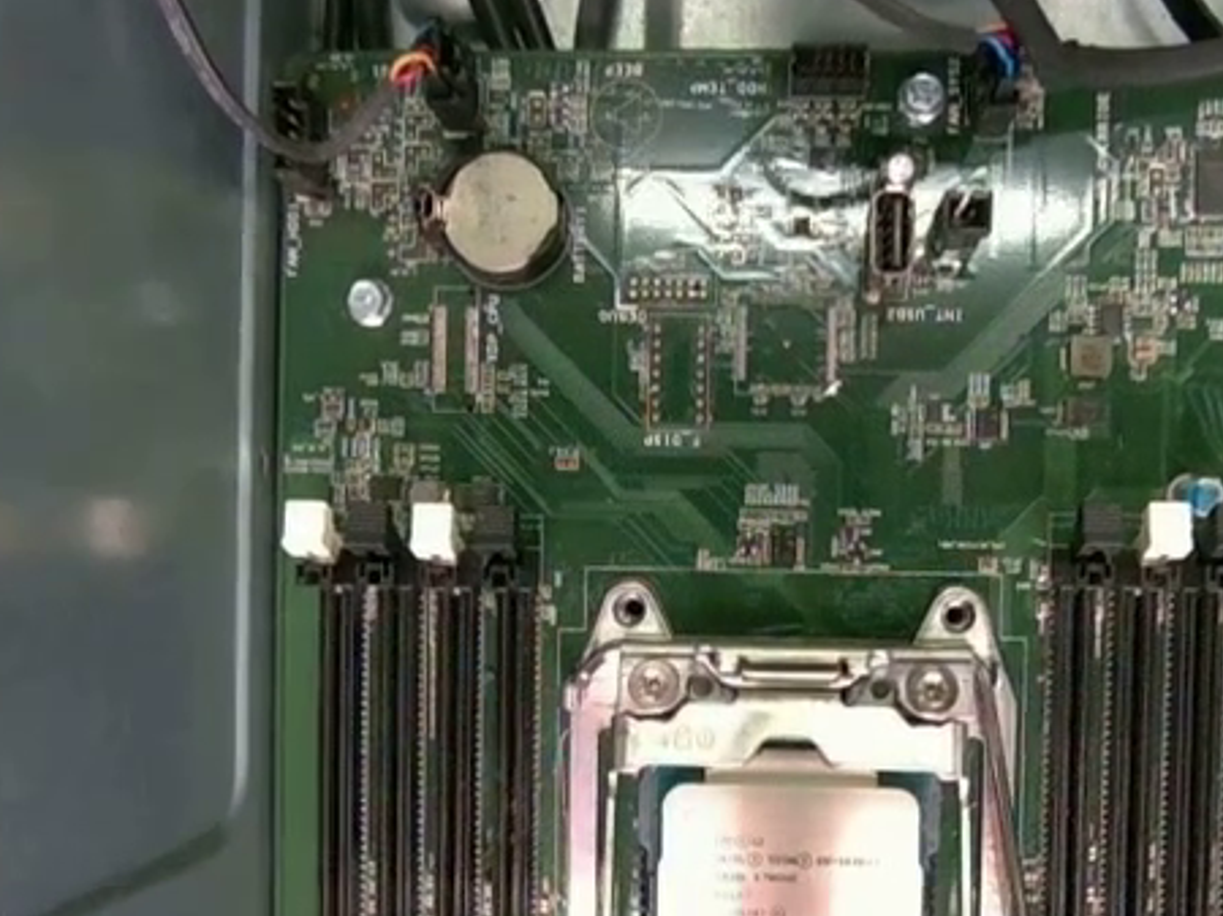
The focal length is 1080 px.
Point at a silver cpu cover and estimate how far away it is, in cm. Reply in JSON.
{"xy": [781, 800], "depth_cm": 17.7}
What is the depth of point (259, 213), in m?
0.181
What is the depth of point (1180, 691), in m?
0.179
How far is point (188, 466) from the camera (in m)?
0.164
